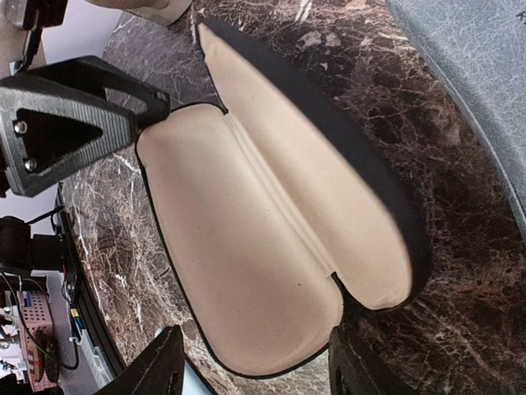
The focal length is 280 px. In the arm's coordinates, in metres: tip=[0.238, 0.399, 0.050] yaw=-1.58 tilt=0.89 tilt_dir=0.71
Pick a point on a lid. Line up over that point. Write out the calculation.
Lid: pixel (276, 201)
Where the gripper would land: (264, 338)
Gap right in the image ≈ -0.010 m, after correcting for the viewing angle (in raw pixels, the point is right of the landing spot)
Gap up in the image ≈ 0.056 m
Image right, in the arm's axes = (cos(yaw), sin(yaw)) = (cos(-1.58), sin(-1.58)) = (-0.009, -1.000)
Image up, in the arm's axes = (-sin(yaw), cos(yaw)) = (1.000, -0.009)
Move = gap right × image right + gap up × image up = -0.010 × (-0.009, -1.000) + 0.056 × (1.000, -0.009) = (0.056, 0.009) m
Goal = tip + move = (0.238, 0.399) + (0.056, 0.009) = (0.294, 0.408) m
Length of the move = √(0.056² + 0.009²) = 0.057 m
Already lined up (within 0.02 m)? 0.057 ≥ 0.02, so no
